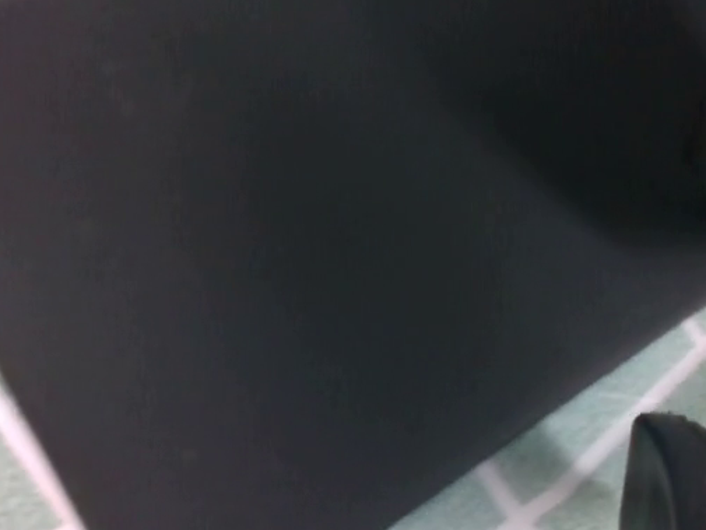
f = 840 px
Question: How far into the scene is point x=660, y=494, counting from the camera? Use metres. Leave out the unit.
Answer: 0.087

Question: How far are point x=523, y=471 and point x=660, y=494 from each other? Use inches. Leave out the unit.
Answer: 1.3

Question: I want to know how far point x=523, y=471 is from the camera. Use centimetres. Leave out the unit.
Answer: 11.9

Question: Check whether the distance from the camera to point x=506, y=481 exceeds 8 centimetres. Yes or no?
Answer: yes

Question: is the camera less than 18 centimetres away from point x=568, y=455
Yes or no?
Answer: yes

